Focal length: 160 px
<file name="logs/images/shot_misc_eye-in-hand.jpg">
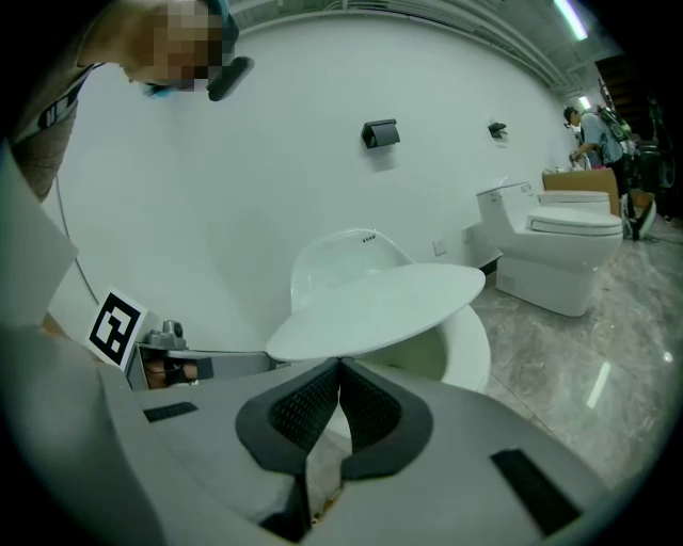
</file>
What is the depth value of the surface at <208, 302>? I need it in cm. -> Roughly 84.0 cm from the viewpoint.
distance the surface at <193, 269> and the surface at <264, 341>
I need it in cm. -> About 63.3 cm.
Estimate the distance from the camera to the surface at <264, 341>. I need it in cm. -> The camera is 92.9 cm from the surface at <264, 341>.
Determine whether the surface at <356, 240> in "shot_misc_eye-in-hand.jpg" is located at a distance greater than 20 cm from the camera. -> Yes
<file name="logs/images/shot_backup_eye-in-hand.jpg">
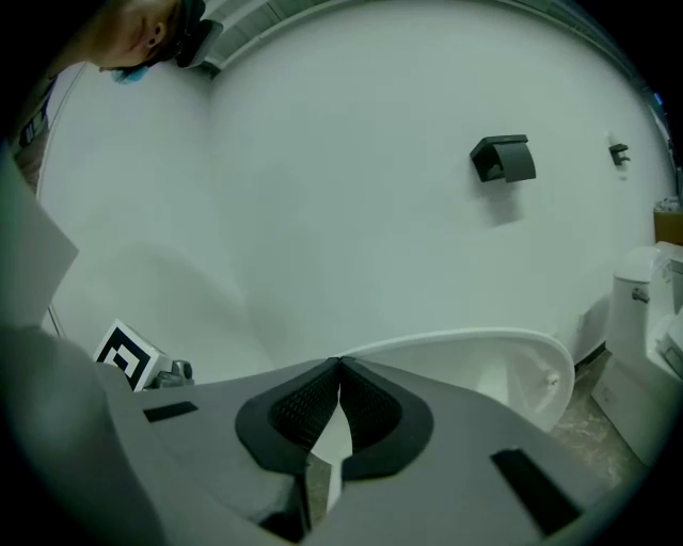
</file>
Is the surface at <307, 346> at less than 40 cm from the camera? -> No
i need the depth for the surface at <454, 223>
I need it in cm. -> Its depth is about 41.2 cm.
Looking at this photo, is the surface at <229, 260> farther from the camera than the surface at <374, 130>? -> Yes
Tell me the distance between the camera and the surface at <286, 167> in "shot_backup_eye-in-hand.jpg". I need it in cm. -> The depth is 54.3 cm.
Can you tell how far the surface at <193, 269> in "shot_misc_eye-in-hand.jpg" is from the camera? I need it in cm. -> It's roughly 77.7 cm from the lens.
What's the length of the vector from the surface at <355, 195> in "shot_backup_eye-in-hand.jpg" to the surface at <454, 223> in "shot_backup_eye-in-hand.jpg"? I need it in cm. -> I get 31.6 cm.
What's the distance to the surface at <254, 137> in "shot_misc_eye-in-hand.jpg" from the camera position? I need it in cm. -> About 68.1 cm from the camera.
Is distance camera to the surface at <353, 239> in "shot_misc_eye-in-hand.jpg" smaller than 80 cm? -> Yes
